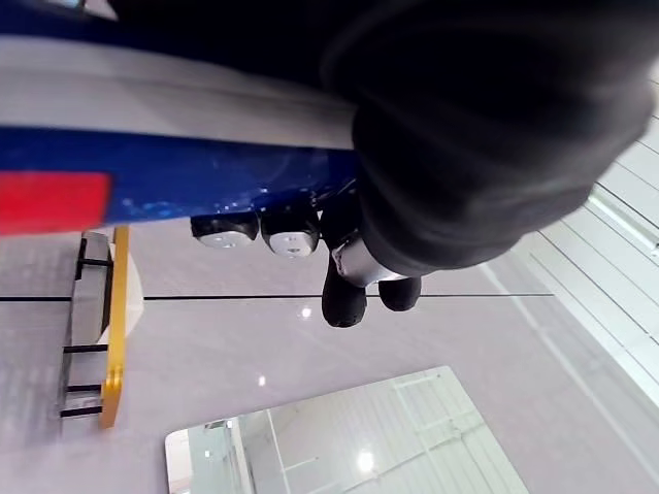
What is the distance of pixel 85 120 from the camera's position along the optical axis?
50 mm

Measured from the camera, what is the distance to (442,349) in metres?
0.675

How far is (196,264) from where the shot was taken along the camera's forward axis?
545 mm

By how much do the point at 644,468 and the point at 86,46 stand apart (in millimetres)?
1197

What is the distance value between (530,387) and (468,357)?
0.189 m

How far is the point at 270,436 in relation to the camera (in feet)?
1.304

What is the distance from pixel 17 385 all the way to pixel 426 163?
46.4cm

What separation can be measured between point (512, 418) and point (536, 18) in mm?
785

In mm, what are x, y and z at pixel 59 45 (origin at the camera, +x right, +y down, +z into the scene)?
(-37, -27, 43)

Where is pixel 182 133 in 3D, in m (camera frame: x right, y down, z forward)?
(-0.027, -0.021, 0.059)

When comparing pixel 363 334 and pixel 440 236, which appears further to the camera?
pixel 363 334

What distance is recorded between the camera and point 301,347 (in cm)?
51.6

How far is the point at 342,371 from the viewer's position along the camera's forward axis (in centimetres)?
51.8

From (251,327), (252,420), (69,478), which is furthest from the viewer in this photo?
(251,327)

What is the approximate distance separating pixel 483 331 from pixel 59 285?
86.2cm

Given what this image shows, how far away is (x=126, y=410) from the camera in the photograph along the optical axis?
356 mm

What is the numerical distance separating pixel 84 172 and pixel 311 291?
569mm

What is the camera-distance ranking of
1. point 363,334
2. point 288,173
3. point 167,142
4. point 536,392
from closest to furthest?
point 167,142, point 288,173, point 363,334, point 536,392

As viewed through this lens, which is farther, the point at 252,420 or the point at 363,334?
the point at 363,334

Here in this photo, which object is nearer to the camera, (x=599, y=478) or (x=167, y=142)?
(x=167, y=142)

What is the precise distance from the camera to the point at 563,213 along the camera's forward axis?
7.5cm

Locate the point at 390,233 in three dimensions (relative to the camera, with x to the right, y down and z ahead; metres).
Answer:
(0.016, -0.003, 0.080)

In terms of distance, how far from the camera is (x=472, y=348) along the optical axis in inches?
28.69
